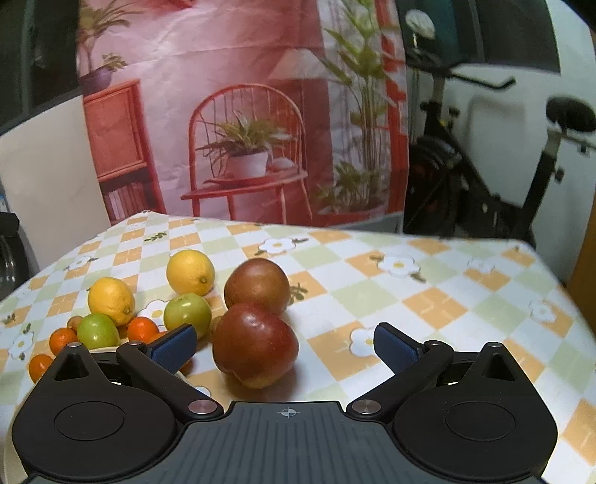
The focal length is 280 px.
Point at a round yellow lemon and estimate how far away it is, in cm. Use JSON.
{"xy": [110, 298], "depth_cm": 25.5}
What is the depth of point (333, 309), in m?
0.28
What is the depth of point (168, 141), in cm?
79.8
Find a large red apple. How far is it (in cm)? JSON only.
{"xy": [255, 347], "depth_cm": 17.4}
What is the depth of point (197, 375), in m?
0.22
